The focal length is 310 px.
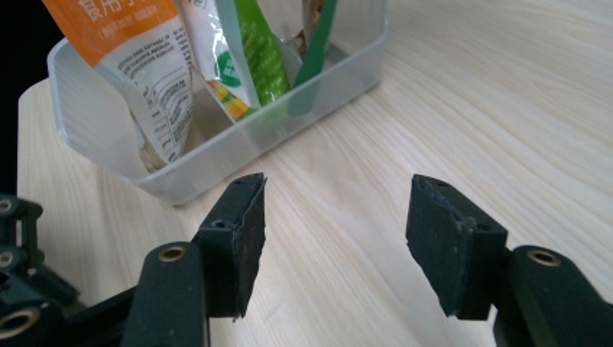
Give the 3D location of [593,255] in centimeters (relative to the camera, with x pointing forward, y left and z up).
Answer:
(17.1, -15.8, -4.4)

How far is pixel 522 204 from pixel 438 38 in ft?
0.592

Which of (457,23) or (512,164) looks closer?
(512,164)

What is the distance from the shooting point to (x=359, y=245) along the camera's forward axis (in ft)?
0.665

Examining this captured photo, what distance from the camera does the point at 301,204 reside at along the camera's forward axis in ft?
0.748

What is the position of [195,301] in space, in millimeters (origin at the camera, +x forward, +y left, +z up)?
(56, 19, -23)

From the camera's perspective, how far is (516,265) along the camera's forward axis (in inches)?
2.55

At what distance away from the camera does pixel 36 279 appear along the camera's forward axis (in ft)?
0.451

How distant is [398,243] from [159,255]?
0.526 ft

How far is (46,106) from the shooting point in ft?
1.212

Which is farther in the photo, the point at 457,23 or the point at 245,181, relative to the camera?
the point at 457,23

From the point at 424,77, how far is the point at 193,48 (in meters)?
0.191

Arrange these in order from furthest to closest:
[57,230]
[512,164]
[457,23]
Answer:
[457,23] > [57,230] > [512,164]

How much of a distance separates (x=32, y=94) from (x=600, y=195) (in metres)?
0.568

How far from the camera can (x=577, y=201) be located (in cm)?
18.8

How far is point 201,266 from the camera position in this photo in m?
0.065

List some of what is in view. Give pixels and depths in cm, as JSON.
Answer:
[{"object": "bin", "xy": [217, 152], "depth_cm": 22.1}]

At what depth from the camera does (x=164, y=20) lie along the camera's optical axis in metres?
0.203
